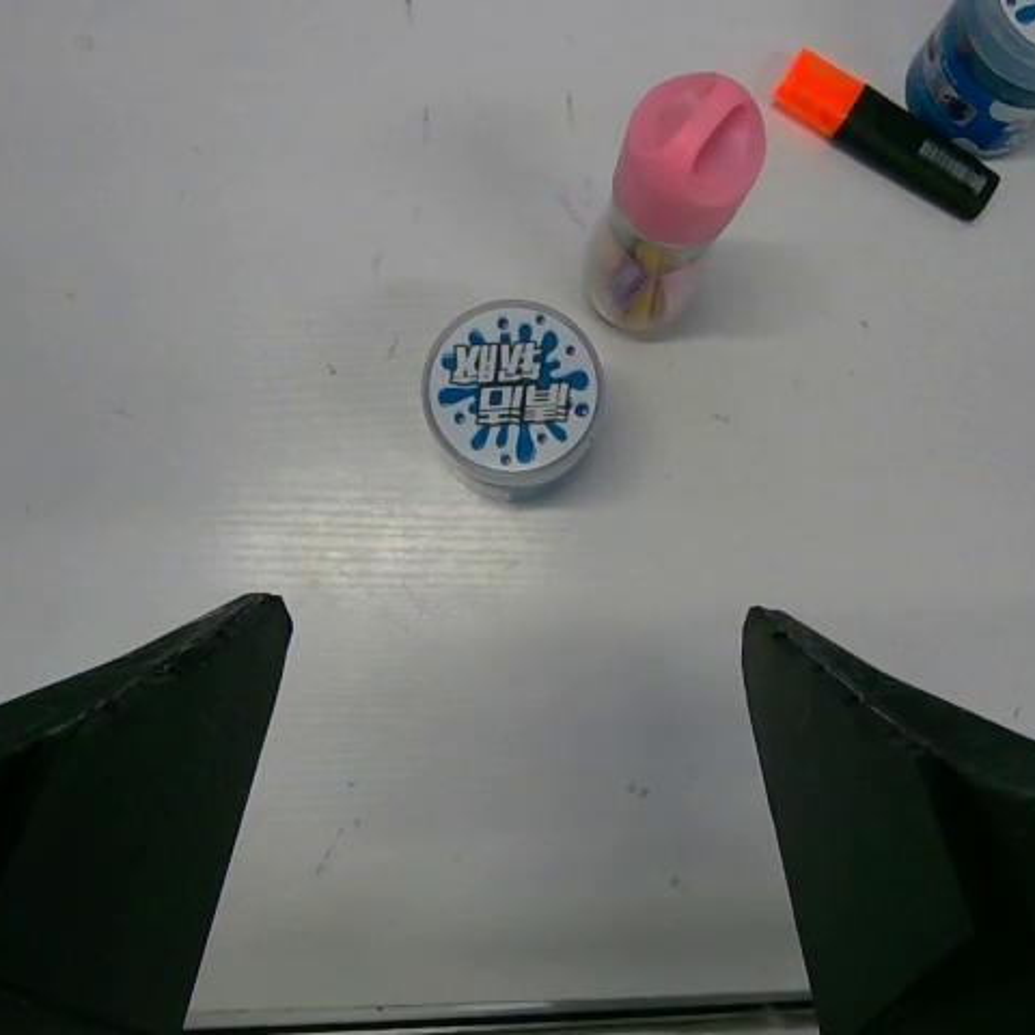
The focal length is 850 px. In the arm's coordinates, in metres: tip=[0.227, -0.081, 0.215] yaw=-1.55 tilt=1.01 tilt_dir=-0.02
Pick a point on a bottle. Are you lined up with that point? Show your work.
Bottle: pixel (695, 149)
Where the gripper would land if lowered vertically: (501, 627)
Error right in the image: about 0.052 m
Error up in the image: about 0.132 m
Image right, in the arm's axes = (cos(yaw), sin(yaw)) = (cos(-1.55), sin(-1.55)) = (0.021, -1.000)
Image up, in the arm's axes = (-sin(yaw), cos(yaw)) = (1.000, 0.021)
Move = error right * image right + error up * image up = 0.052 * (0.021, -1.000) + 0.132 * (1.000, 0.021) = (0.133, -0.049) m
Target = tip + move = (0.227, -0.081) + (0.133, -0.049) = (0.360, -0.130) m
Distance to move = sqrt(0.133^2 + (-0.049)^2) = 0.142 m
Lined up (within 0.02 m)? 0.142 >= 0.02, so no
